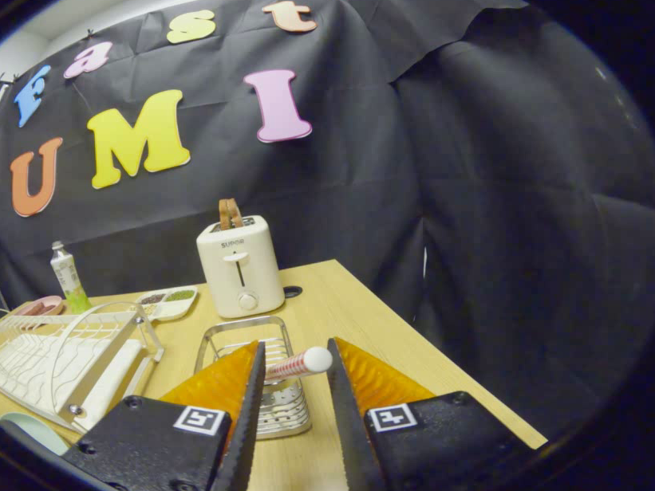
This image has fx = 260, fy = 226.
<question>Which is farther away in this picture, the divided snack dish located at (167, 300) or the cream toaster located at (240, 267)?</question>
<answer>the divided snack dish</answer>
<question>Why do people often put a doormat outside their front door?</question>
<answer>To wipe dirt off their shoes.</answer>
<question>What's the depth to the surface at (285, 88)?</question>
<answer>23.0 inches</answer>
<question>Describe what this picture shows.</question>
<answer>A gripper with two orange-backed fingers holds a red and white stick-like object over a wooden table with a toaster, a dish rack and a metal wire basket, in front of a dark cloth with colorful letters.</answer>
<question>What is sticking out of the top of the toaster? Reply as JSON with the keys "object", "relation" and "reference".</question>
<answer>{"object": "brown bread-like slices", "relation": "in", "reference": "toaster"}</answer>
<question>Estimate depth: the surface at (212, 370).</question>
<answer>4.0 inches</answer>
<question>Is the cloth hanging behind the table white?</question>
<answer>No, it's black.</answer>
